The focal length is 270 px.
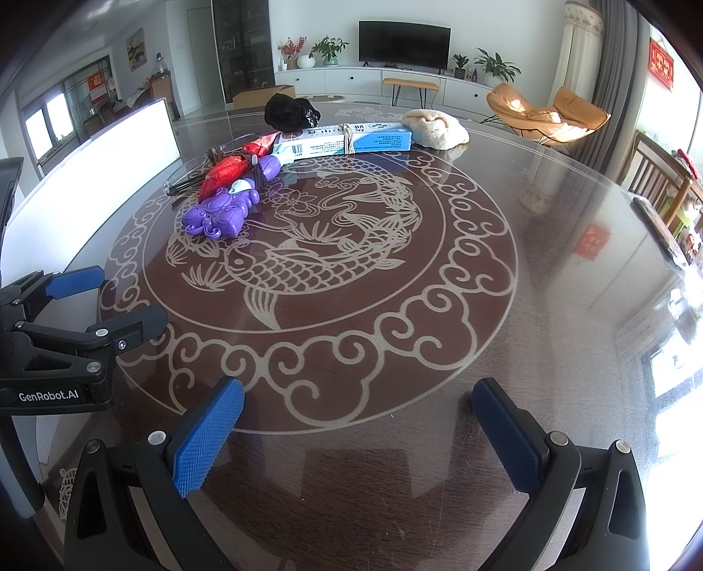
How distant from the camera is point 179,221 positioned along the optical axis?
190 millimetres

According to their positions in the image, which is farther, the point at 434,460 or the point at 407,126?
the point at 407,126

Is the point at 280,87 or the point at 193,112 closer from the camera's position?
the point at 280,87

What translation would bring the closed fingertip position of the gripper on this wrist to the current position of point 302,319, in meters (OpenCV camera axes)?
(-0.028, -0.027, 0.005)

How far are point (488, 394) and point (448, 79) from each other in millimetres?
2727

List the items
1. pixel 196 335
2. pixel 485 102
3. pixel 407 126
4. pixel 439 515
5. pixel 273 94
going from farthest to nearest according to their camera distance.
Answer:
1. pixel 273 94
2. pixel 485 102
3. pixel 407 126
4. pixel 196 335
5. pixel 439 515

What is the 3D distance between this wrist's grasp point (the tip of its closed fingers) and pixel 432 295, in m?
0.058

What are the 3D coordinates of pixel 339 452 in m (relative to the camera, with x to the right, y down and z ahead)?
(-0.007, 0.061, 0.097)

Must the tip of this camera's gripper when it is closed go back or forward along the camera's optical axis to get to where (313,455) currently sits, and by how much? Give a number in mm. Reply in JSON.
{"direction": "back", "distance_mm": 33}

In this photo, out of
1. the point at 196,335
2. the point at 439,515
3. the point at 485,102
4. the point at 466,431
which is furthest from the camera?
the point at 485,102

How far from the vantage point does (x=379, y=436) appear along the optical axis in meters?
0.101

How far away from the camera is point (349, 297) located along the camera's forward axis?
0.464 feet

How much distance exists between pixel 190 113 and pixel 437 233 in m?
4.617

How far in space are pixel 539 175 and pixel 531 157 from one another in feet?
0.208

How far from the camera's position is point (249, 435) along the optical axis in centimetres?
9.9

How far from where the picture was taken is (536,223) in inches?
7.42

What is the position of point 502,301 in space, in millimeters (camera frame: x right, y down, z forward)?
(85, 0, 140)

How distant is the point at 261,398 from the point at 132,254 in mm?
179

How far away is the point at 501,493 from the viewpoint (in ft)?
0.268

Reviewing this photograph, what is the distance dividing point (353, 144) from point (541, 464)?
0.280m

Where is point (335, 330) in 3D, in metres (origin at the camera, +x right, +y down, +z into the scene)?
(-0.010, 0.014, 0.130)

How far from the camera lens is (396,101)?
6.640 ft

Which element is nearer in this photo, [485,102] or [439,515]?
[439,515]

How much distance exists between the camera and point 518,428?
6.7 centimetres

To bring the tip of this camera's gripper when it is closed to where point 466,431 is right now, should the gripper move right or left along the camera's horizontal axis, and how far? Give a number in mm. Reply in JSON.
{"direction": "right", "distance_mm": 46}

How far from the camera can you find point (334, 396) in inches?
4.38

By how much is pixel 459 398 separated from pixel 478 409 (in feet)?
0.038
